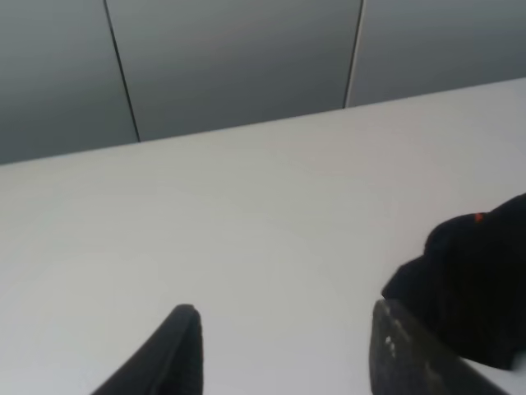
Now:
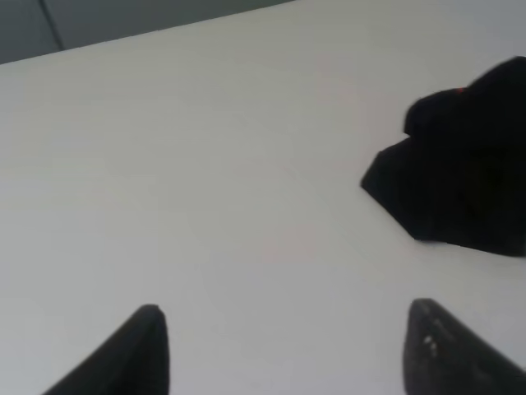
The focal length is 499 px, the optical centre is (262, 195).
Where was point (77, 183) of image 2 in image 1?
[145, 273]
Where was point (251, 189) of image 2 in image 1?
[289, 290]
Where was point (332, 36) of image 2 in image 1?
[365, 144]
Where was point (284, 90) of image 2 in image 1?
[321, 196]
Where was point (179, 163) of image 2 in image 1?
[230, 260]
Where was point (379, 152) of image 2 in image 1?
[400, 266]
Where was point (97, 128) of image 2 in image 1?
[162, 221]
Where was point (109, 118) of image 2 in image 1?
[172, 213]
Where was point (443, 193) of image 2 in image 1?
[451, 318]
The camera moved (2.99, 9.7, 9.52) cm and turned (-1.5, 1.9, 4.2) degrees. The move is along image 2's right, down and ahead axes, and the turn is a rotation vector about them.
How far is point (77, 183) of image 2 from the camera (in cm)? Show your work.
Same point in image 1: (145, 273)
Lens distortion: small
With the camera's turn undone = (145, 273) rotated by (1.5, -1.9, -4.2) degrees = (134, 269)
Shift in y = 269 - 183 = 86 px
Pixels from centre = 269 - 195 = 74 px
Depth = (focal length × move down - pixels from centre × move ahead) / shift = (499 × 9.7 - 74 × 9.52) / 86 = (4840.3 - 704.48) / 86 = 4135.82 / 86 = 48.1 cm
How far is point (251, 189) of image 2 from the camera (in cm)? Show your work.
Same point in image 1: (289, 290)
Lens distortion: small
With the camera's turn undone = (289, 290) rotated by (1.5, -1.9, -4.2) degrees = (279, 275)
Shift in y = 275 - 189 = 86 px
Pixels from centre = 275 - 195 = 80 px
Depth = (focal length × move down - pixels from centre × move ahead) / shift = (499 × 9.7 - 80 × 9.52) / 86 = (4840.3 - 761.6) / 86 = 4078.7 / 86 = 47.4 cm
